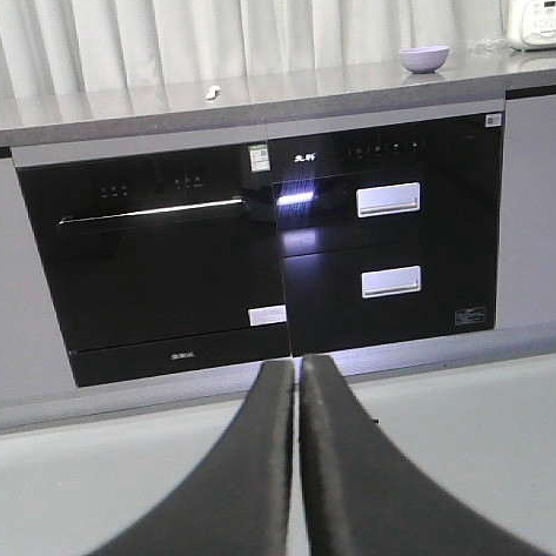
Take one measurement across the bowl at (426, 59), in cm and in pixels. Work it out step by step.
Actual size ≈ 11.2 cm
Opposite edges: (401, 59), (446, 59)
Apparent size = 446 - 401 = 45 px
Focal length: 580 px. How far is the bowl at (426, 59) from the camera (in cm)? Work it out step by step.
Depth = focal length × actual size / apparent size = 580 × 11.2 / 45 = 144.4 cm
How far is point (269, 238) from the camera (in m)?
1.49
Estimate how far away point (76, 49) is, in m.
1.89
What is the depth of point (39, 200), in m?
1.37
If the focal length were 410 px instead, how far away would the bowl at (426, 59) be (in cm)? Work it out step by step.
Depth = focal length × actual size / apparent size = 410 × 11.2 / 45 = 102.0 cm
